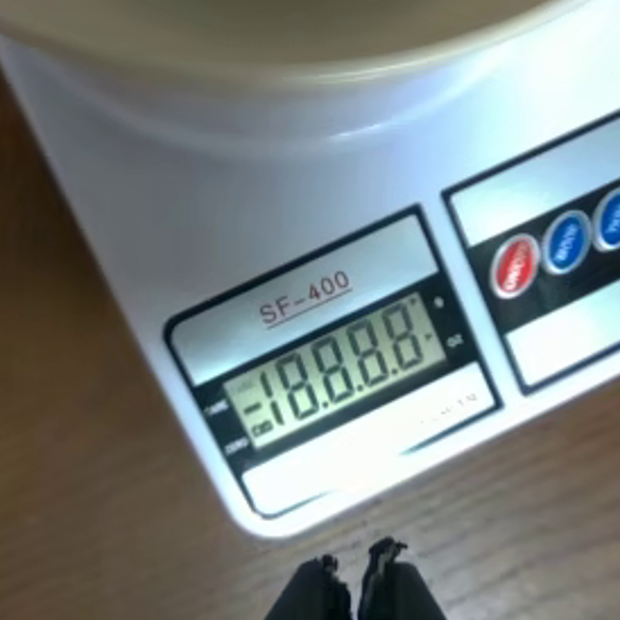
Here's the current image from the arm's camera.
How long is the display, as best you can tell? 5.1 cm
Say the depth of the scale. 17.7 cm
Work out how far the display is from the camera's viewpoint. 17.8 cm
What width must the gripper clear to close on the display? 1.8 cm
